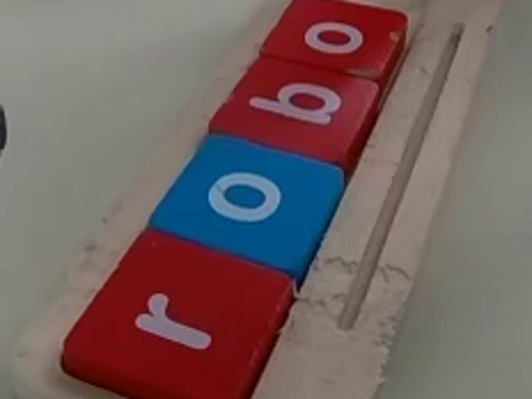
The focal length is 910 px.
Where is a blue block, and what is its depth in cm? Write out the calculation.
Location: (255, 202)
Edges: (181, 173), (327, 229)
Apparent span = sqrt((327 - 181)^2 + (229 - 173)^2) = 156 px
Real span ≈ 3.1 cm
Depth = focal length * real span / apparent span = 910 * 3.1 / 156 = 18.1 cm
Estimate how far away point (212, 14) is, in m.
0.248
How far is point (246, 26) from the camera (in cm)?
24.3
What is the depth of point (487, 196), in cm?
18.8
